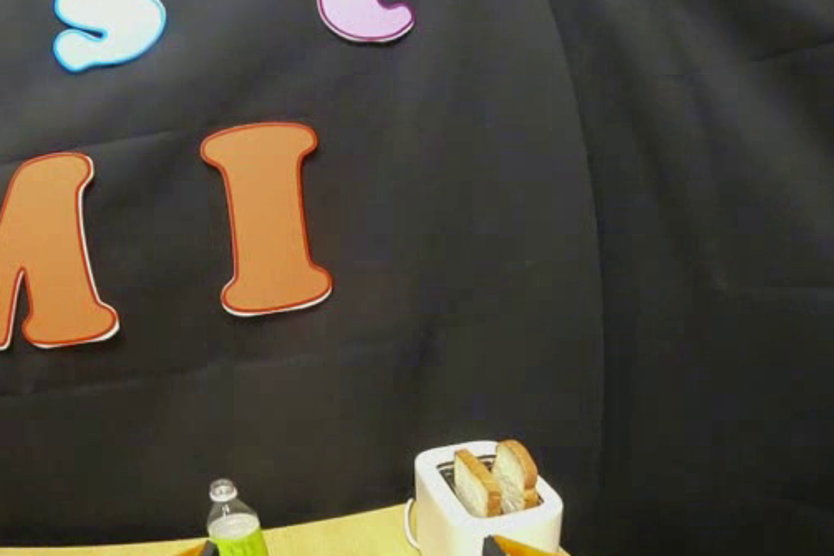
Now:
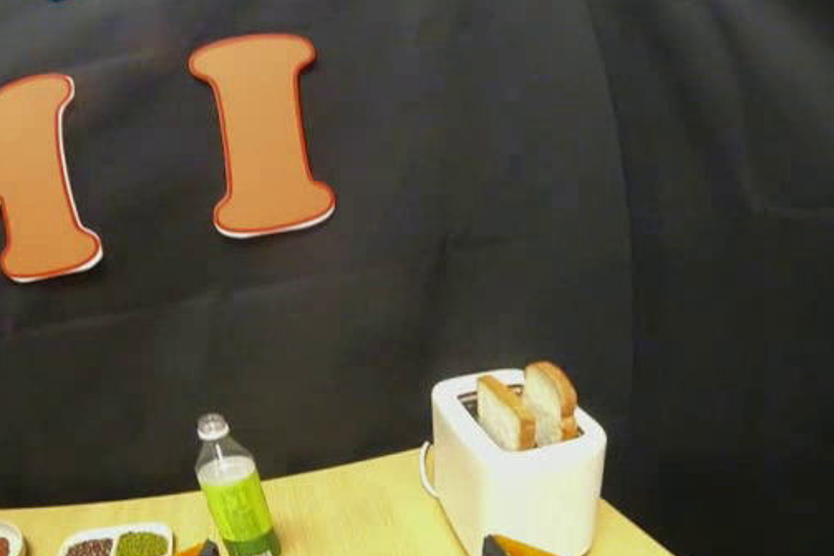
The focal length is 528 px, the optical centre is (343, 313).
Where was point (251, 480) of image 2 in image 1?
[255, 534]
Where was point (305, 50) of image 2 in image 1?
[309, 138]
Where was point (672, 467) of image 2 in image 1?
[641, 520]
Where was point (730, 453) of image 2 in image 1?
[692, 508]
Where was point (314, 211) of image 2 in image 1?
[313, 293]
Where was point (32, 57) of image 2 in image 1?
[52, 130]
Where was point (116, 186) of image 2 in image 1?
[131, 264]
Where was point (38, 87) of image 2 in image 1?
[60, 165]
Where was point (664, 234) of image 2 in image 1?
[636, 308]
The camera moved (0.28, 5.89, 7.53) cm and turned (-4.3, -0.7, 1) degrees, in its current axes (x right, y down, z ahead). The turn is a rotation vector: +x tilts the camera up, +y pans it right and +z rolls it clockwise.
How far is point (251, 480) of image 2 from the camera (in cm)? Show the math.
Same point in image 1: (255, 534)
Lens distortion: too large to triangulate
Depth ≈ 48.9 cm
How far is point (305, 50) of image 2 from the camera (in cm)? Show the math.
Same point in image 1: (309, 138)
Lens distortion: too large to triangulate
Depth ≈ 62.7 cm
